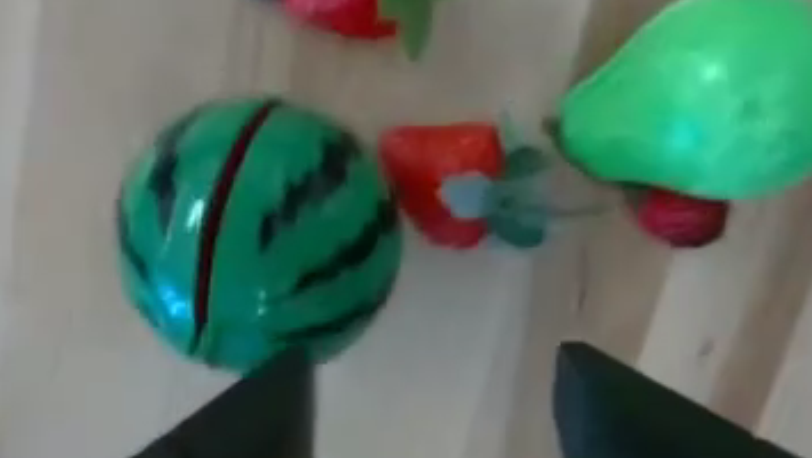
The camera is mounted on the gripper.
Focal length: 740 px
1. Suppose the frame were flipped horizontally; would the striped green watermelon then be rightward of the green pear?
yes
2. Putting the striped green watermelon and the green pear in a lunchbox without changing their sideways order in the image, on which side does the green pear end up: left or right?
right
